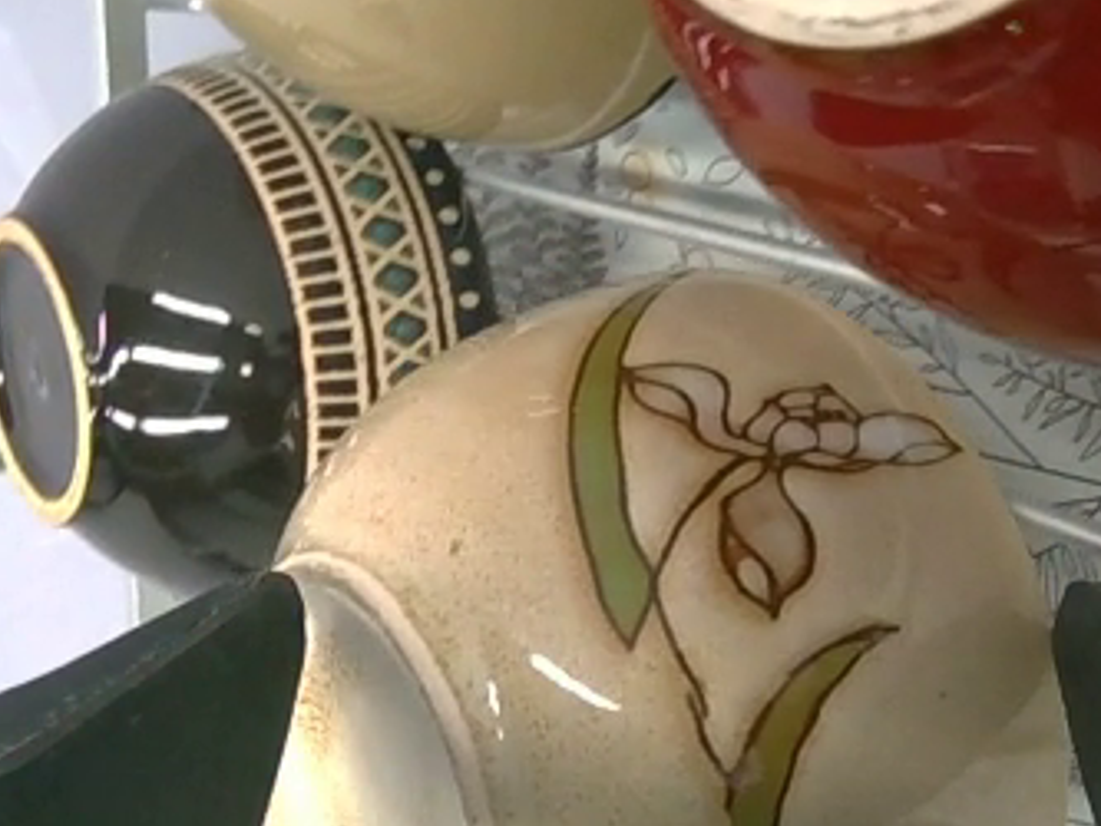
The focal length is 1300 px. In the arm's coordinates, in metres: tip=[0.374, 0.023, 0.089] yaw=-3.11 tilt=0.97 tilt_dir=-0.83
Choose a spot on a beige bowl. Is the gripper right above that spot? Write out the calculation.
Beige bowl: pixel (672, 791)
Spot straight below the gripper: (676, 611)
Gap right in the picture ≈ 0.019 m
Gap up in the picture ≈ -0.010 m
Picture right, in the arm's axes = (cos(yaw), sin(yaw)) = (cos(-3.11), sin(-3.11)) = (-1.000, -0.032)
Picture up, in the arm's axes = (-sin(yaw), cos(yaw)) = (0.032, -1.000)
Move = gap right · picture right + gap up · picture up = 0.019 · (-1.000, -0.032) + (-0.010) · (0.032, -1.000) = (-0.019, 0.009) m
Target = tip + move = (0.374, 0.023) + (-0.019, 0.009) = (0.355, 0.032) m
Length of the move = √((-0.019)² + 0.009²) = 0.021 m
Lined up (within 0.02 m)? 0.021 ≥ 0.02, so no
